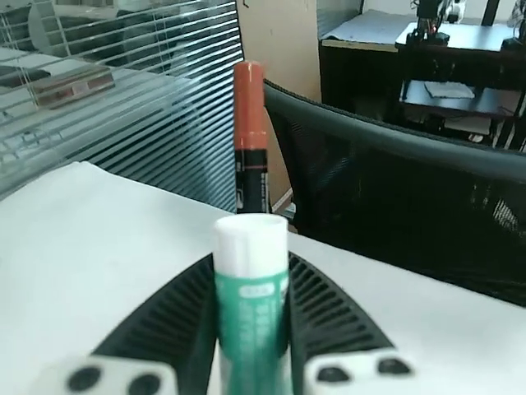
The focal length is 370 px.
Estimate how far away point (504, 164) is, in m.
0.32
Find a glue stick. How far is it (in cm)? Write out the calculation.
Pixel: (251, 253)
Endpoints: (219, 304), (283, 304)
Size in pixels = 283 - 219 = 64 px
Physical size ≈ 1.9 cm
Depth = focal length * physical size / size in pixels = 370 * 1.9 / 64 = 11.0 cm
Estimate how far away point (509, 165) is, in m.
0.32
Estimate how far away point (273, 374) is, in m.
0.11
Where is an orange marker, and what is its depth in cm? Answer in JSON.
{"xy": [252, 195], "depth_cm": 12.5}
